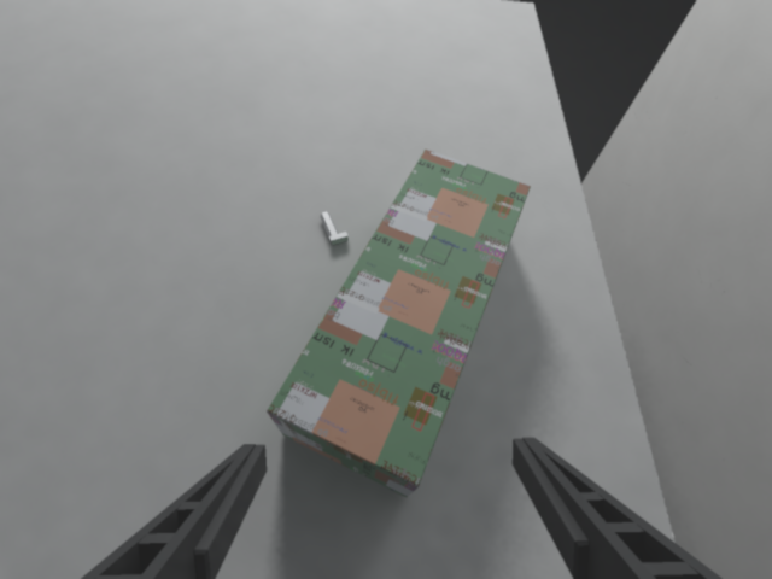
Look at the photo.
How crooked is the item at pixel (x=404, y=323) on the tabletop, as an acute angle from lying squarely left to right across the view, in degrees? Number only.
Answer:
66
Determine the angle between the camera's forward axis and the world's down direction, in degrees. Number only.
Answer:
31
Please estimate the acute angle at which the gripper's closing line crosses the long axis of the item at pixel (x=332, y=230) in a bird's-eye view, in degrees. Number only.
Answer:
69
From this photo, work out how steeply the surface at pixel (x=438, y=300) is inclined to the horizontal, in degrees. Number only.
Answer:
0
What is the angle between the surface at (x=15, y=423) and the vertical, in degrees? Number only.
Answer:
90
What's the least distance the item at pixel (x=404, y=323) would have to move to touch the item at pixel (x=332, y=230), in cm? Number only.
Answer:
3.6
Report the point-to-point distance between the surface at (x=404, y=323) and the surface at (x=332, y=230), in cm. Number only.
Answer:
14.7
